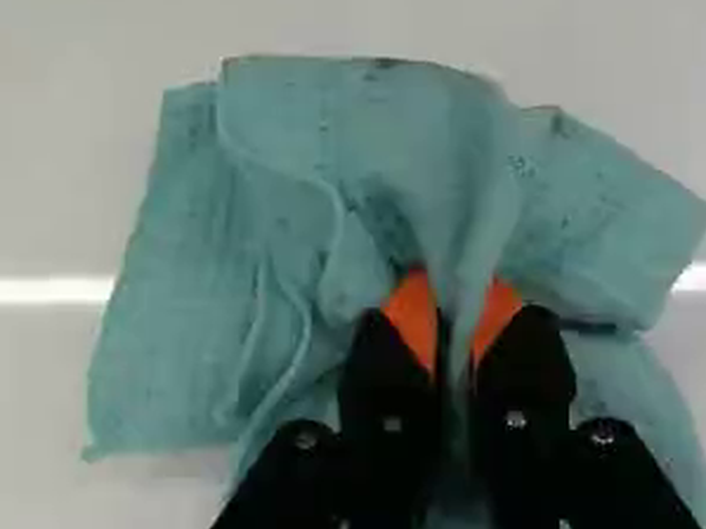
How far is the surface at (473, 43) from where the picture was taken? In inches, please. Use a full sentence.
The surface at (473, 43) lies at roughly 10.9 inches from the camera.

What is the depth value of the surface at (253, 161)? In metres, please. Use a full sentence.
The surface at (253, 161) lies at roughly 0.204 metres from the camera.

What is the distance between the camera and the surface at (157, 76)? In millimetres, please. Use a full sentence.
The surface at (157, 76) has a depth from the camera of 293 millimetres.

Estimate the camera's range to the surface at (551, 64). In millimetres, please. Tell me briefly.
The depth of the surface at (551, 64) is 264 millimetres.

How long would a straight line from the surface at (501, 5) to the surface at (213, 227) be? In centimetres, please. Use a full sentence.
The direct distance between the surface at (501, 5) and the surface at (213, 227) works out to 19.5 centimetres.

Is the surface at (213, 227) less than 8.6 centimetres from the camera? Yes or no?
No

